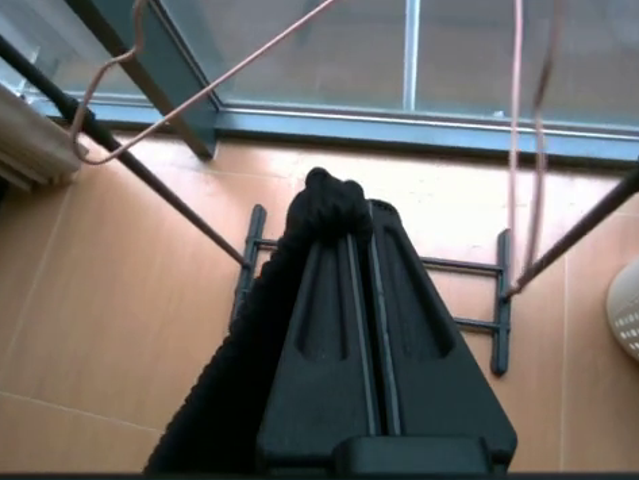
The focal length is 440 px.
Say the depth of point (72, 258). 1.516 metres.
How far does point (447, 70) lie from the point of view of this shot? 1.195 metres.
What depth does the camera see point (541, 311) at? 1.211 metres.
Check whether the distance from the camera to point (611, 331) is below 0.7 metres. No.
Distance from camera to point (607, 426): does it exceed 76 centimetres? Yes.
